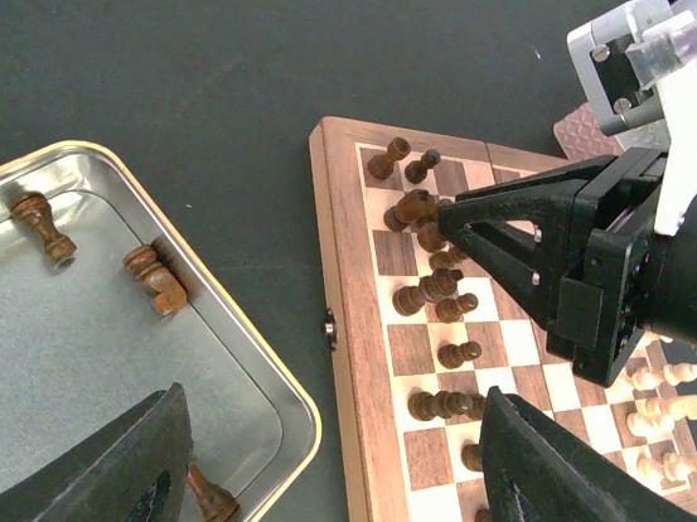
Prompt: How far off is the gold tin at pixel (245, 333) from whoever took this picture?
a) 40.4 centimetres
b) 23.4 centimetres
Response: b)

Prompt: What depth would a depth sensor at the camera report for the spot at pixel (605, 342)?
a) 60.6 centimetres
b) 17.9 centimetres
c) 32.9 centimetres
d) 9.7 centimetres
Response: b)

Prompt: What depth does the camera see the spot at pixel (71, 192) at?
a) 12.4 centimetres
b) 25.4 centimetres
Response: b)

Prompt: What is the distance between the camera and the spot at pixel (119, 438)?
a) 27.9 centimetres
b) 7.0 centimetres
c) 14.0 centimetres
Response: b)

